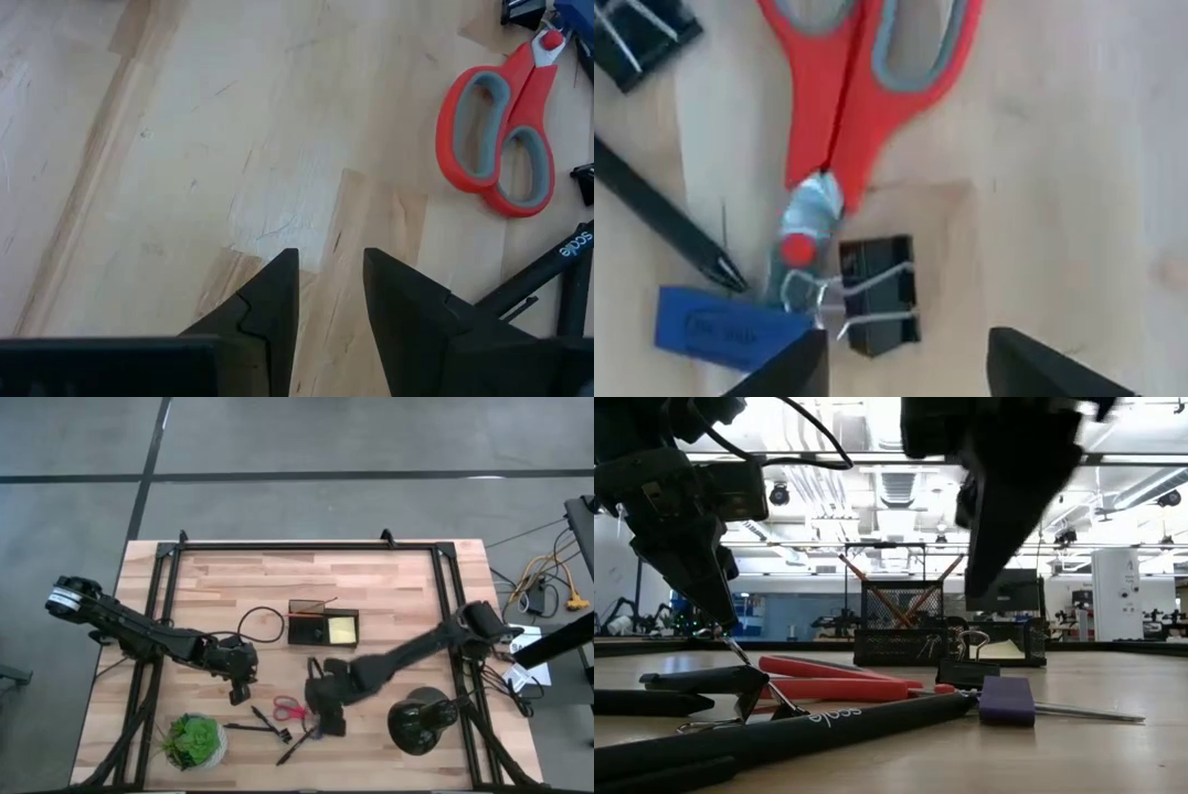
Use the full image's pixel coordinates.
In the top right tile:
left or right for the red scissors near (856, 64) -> Left.
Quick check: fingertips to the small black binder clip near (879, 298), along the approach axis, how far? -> 4.9 cm.
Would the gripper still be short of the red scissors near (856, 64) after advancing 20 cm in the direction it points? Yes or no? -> No.
